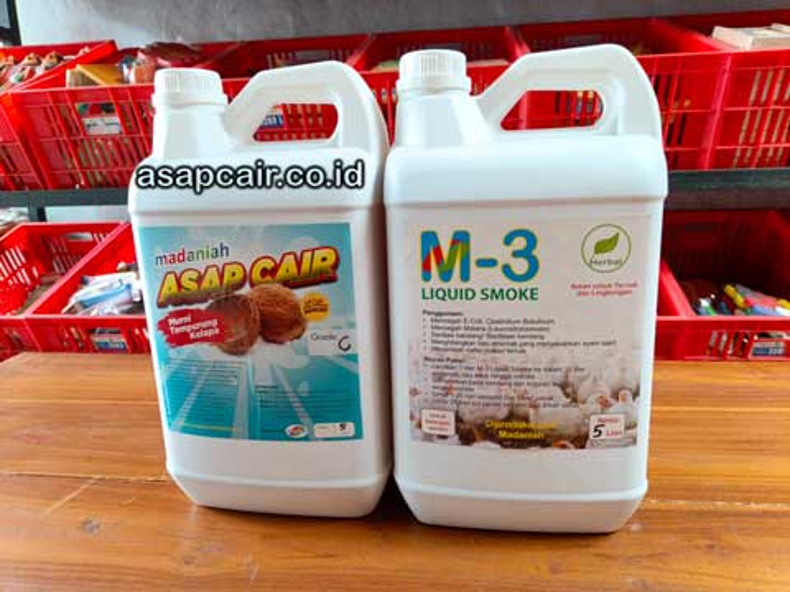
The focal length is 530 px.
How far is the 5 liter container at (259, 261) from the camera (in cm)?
41.7
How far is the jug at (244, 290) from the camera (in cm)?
41.7
